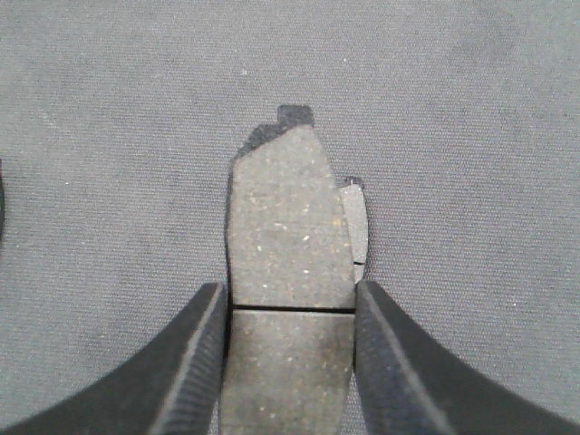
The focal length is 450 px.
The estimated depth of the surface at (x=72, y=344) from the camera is 281 mm.
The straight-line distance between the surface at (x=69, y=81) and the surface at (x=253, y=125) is 144 mm.
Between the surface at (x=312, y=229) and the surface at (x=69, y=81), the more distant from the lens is the surface at (x=69, y=81).
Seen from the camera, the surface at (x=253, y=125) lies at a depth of 315 mm.
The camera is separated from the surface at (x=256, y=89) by 324 mm.
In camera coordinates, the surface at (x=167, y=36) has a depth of 342 mm.
